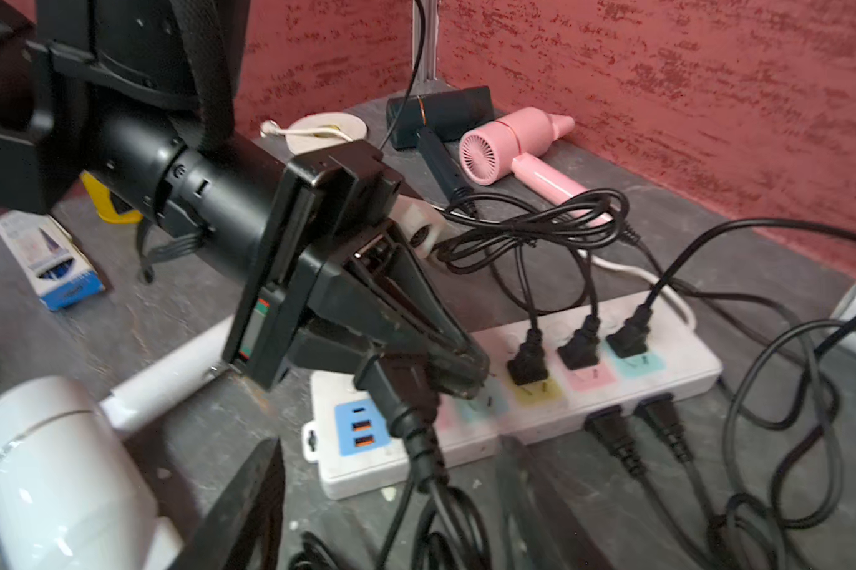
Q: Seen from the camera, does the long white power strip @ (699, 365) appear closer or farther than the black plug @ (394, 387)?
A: farther
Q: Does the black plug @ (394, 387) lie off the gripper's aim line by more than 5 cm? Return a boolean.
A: false
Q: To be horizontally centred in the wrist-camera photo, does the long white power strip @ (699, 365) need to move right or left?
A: left
